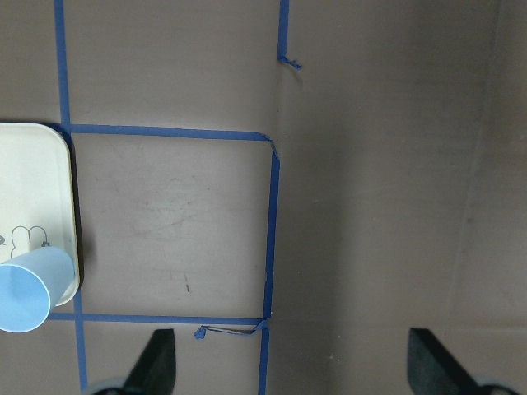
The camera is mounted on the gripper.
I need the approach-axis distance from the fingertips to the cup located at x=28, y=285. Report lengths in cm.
About 28.3 cm.
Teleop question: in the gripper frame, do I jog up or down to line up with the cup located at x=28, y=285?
Down.
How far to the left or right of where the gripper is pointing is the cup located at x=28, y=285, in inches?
11.7 in left.
